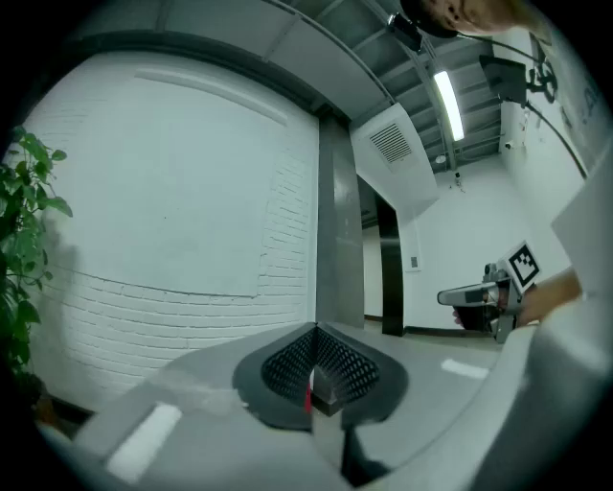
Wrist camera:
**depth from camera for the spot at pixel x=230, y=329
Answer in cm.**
approx. 71.8 cm

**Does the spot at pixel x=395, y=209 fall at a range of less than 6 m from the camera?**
yes

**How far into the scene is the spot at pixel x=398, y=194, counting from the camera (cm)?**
approx. 246.6 cm

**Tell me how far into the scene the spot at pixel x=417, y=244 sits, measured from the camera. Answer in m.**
approx. 2.546 m

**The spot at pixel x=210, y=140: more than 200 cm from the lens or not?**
no

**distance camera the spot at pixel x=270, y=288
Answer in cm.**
approx. 92.2 cm

